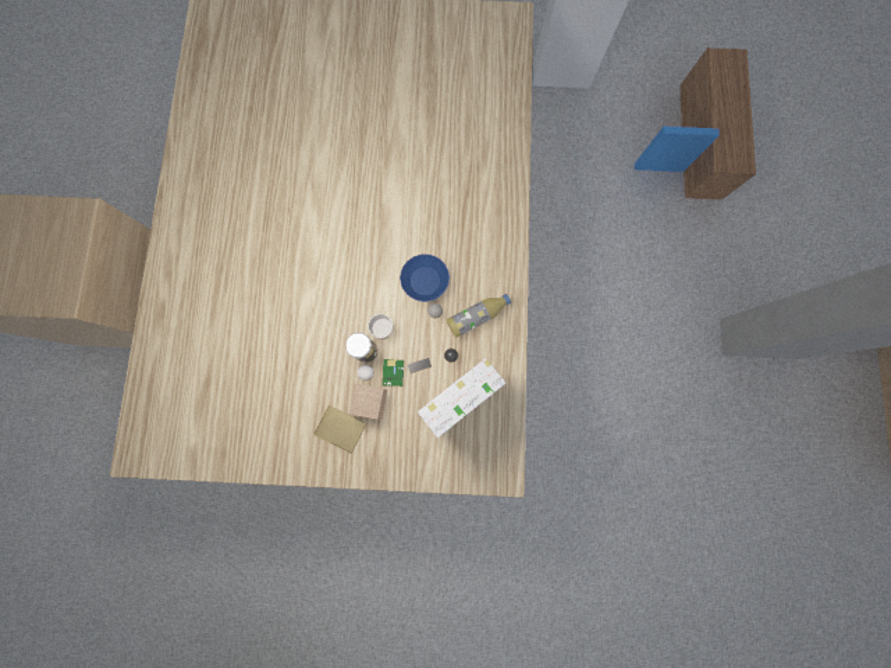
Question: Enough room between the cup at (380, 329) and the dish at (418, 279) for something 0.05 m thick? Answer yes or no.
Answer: yes

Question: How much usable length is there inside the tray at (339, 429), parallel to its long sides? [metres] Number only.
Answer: 0.11

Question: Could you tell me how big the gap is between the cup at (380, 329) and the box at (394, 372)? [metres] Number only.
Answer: 0.06

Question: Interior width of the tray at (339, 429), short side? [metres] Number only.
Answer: 0.08

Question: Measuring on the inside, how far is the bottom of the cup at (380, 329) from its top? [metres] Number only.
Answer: 0.04

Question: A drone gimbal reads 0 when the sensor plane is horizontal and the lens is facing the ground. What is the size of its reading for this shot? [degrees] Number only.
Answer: 10

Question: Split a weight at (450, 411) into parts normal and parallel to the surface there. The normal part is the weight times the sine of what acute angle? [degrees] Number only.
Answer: 90

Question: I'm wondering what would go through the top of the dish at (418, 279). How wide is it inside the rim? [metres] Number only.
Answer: 0.13

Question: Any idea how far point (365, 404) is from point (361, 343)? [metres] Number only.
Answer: 0.16

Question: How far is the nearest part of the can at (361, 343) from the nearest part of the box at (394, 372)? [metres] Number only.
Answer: 0.02

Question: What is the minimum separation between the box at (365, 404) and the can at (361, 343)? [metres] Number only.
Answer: 0.06

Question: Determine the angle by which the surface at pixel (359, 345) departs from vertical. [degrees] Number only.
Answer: 89

